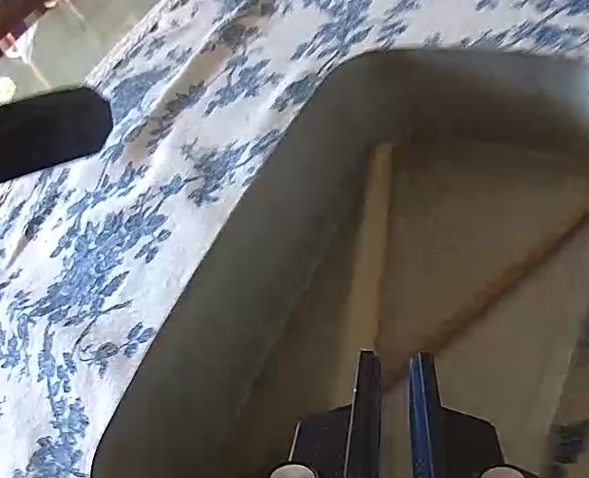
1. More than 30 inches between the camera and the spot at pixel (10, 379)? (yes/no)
No.
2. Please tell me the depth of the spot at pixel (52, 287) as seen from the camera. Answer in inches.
12 inches.
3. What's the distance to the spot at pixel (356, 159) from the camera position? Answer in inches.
10 inches.
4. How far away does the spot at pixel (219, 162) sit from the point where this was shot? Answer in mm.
313 millimeters.
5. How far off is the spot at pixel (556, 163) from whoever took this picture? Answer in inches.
8 inches.
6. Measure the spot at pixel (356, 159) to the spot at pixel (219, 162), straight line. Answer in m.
0.10 meters.
